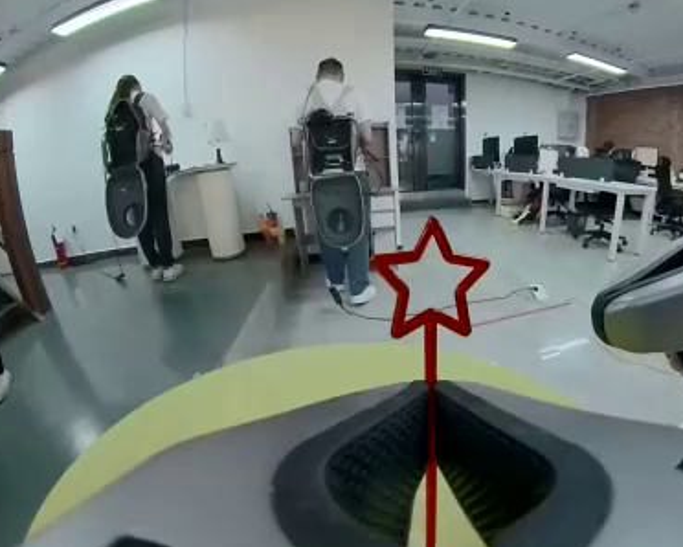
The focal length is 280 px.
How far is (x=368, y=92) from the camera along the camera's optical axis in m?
2.18

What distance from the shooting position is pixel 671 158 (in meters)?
2.23

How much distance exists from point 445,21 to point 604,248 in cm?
332.6

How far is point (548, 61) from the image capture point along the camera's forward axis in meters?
2.77

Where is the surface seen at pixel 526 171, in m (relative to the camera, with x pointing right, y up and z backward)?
(2.375, 1.363, -2.943)

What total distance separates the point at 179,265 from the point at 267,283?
34.57 inches

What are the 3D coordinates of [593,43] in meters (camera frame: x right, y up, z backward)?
(3.337, 3.366, -2.056)

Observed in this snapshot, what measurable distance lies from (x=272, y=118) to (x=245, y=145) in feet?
1.11

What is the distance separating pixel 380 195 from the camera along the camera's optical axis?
2.12 metres

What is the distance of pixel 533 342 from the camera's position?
48.64 inches

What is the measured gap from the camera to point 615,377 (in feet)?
2.77

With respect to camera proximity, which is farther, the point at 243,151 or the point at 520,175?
the point at 520,175

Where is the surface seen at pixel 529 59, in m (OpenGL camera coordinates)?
(2.644, 3.319, -2.826)

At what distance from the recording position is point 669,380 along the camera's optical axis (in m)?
0.67

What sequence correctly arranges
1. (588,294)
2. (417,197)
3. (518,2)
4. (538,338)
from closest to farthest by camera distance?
(538,338) < (588,294) < (518,2) < (417,197)

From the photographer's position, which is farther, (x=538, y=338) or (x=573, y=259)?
(x=573, y=259)

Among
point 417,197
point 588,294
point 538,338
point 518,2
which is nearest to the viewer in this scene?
point 538,338

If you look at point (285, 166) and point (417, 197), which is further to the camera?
point (417, 197)

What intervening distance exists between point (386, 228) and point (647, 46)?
4.65 metres

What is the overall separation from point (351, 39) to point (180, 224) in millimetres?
2260

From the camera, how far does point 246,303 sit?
1.55 m

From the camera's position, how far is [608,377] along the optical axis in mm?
862

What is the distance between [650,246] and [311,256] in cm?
382.8
